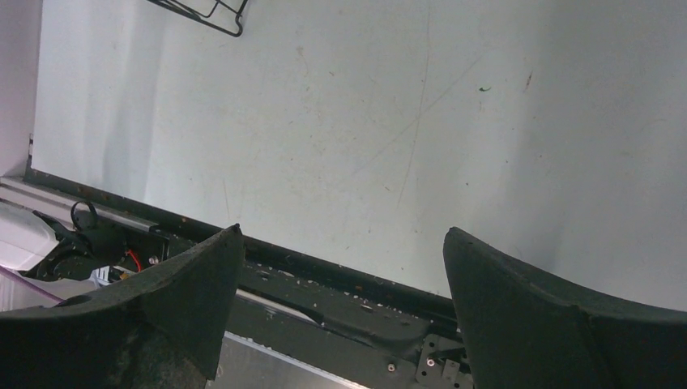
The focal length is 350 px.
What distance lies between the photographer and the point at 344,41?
0.442m

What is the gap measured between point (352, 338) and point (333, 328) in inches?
1.15

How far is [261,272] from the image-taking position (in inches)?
19.79

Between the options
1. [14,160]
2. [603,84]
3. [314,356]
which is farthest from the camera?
[14,160]

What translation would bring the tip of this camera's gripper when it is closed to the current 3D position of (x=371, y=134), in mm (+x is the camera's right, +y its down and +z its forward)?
(33, -92, 292)

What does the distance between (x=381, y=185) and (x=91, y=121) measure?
1.669 feet

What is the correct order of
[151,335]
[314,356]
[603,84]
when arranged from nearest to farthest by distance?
[151,335] < [603,84] < [314,356]

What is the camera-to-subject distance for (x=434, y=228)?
42.7 cm

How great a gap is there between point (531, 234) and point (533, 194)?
45 millimetres

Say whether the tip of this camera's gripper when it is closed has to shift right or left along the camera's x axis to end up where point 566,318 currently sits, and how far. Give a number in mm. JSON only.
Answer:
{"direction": "right", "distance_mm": 44}

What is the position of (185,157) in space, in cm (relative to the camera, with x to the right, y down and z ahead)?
(-24.6, -5.6, 53.0)

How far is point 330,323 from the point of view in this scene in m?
0.475

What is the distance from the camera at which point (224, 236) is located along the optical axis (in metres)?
0.129

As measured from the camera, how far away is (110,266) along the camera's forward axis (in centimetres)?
55.8

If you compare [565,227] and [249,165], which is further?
[249,165]

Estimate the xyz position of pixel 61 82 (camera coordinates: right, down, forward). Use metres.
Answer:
(-0.494, -0.195, 0.598)

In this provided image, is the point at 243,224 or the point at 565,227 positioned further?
the point at 243,224

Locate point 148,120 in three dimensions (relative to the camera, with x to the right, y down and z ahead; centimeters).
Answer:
(-31.1, -11.7, 54.6)

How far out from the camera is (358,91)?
0.442 metres

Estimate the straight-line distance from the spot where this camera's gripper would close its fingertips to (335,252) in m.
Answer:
0.325

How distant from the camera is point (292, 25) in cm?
46.1

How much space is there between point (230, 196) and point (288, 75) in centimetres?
19.2

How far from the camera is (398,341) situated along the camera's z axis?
44.6 centimetres

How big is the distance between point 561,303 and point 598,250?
382 millimetres

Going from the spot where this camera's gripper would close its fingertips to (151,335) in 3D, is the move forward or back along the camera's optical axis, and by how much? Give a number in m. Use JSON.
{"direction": "back", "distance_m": 0.071}

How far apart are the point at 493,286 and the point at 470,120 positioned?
13.42 inches

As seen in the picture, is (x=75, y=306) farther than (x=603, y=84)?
No
